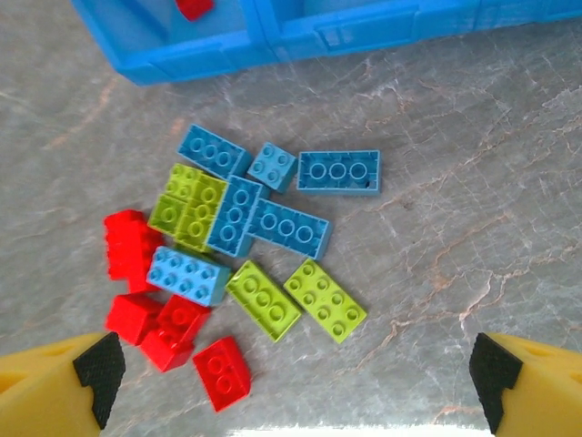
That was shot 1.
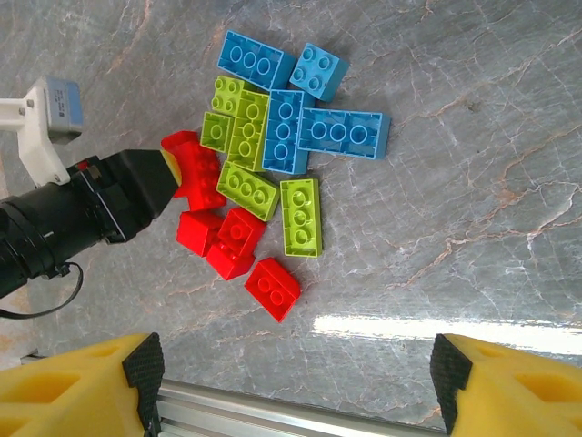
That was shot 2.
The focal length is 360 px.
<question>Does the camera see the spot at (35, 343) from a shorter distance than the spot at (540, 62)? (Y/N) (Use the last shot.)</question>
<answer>N</answer>
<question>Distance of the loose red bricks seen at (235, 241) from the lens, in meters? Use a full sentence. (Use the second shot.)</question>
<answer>The loose red bricks seen at (235, 241) appear at a camera distance of 0.328 m.</answer>
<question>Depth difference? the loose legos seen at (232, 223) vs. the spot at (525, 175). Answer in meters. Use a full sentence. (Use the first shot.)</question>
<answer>The range offset of the loose legos seen at (232, 223) beyond the spot at (525, 175) is 0.054 m.</answer>
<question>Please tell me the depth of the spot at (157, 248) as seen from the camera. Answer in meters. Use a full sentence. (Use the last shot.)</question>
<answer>The range from the camera to the spot at (157, 248) is 0.419 m.</answer>
